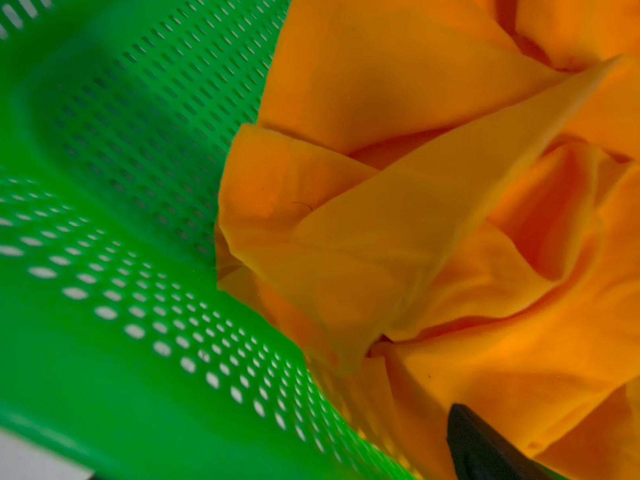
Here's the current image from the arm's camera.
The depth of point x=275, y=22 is 183 mm.
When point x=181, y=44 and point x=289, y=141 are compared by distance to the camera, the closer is point x=289, y=141.
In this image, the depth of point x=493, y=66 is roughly 106 mm.
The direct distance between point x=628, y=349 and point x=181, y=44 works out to 261 mm.
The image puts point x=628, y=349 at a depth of 119 mm.
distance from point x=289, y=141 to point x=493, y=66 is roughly 81 mm
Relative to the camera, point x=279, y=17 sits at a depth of 184 mm.
